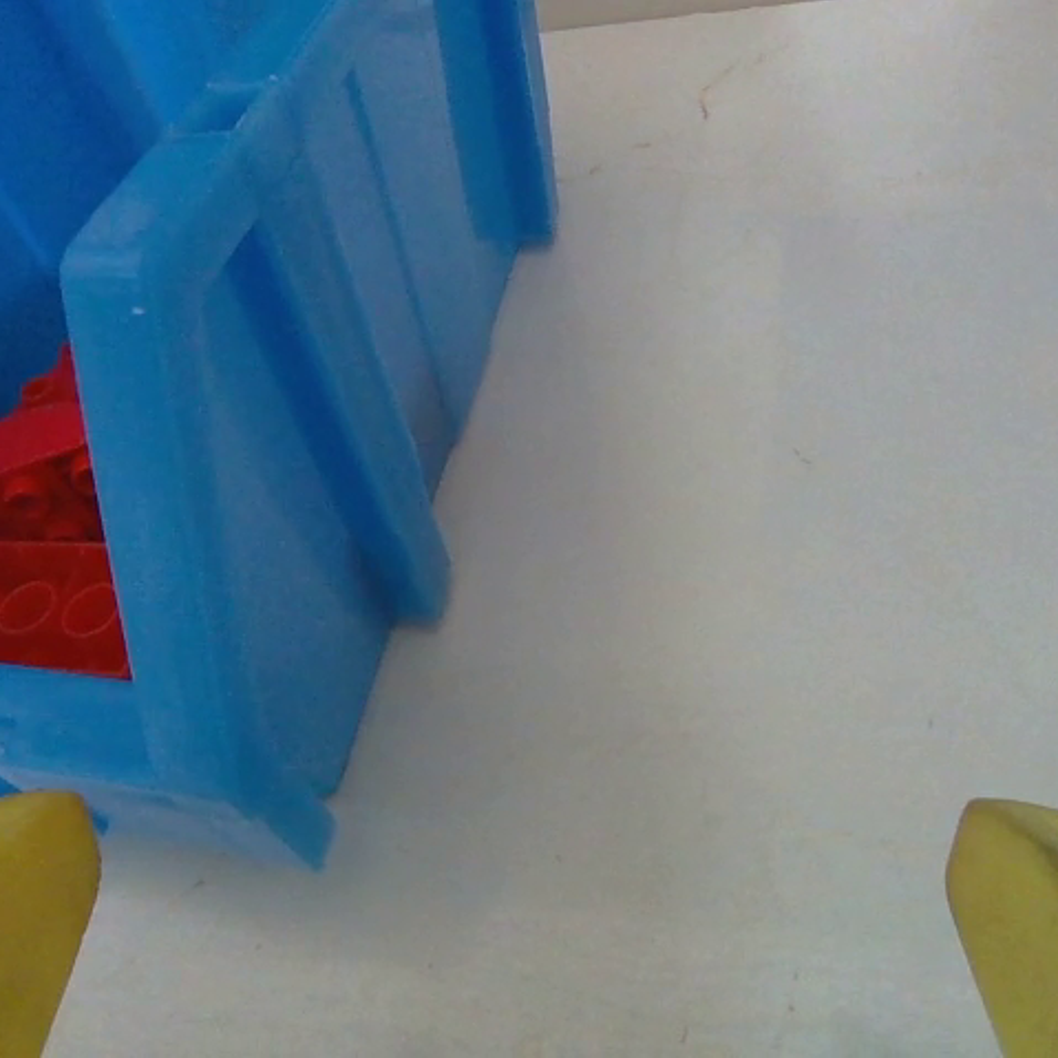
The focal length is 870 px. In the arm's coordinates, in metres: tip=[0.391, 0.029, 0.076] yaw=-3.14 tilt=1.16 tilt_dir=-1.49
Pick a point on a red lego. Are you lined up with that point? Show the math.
Red lego: pixel (9, 604)
Spot straight below the gripper: (582, 970)
Gap right in the image ≈ -0.115 m
Gap up in the image ≈ 0.066 m
Image right, in the arm's axes = (cos(yaw), sin(yaw)) = (cos(-3.14), sin(-3.14)) = (-1.000, -0.002)
Image up, in the arm's axes = (-sin(yaw), cos(yaw)) = (0.002, -1.000)
Move = gap right · image right + gap up · image up = -0.115 · (-1.000, -0.002) + 0.066 · (0.002, -1.000) = (0.115, -0.066) m
New position = tip + move = (0.391, 0.029) + (0.115, -0.066) = (0.506, -0.037) m
Distance to move = √(0.115² + (-0.066)²) = 0.133 m
Lined up (within 0.02 m)? 0.133 ≥ 0.02, so no
